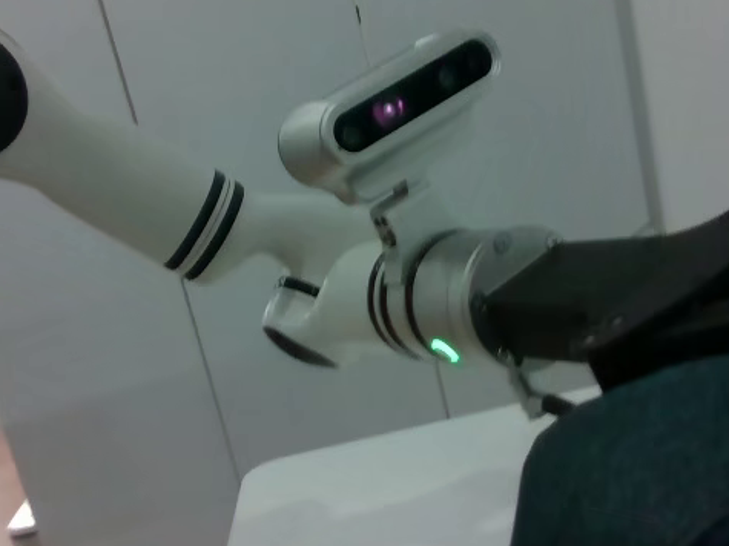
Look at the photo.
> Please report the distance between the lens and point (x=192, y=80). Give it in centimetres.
138.3 centimetres
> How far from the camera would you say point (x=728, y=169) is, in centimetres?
110.4 centimetres
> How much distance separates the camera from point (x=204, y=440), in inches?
57.6 inches
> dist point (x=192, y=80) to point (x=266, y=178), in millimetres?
178 millimetres
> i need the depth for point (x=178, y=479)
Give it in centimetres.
147.9 centimetres
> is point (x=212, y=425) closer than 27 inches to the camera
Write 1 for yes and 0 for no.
0
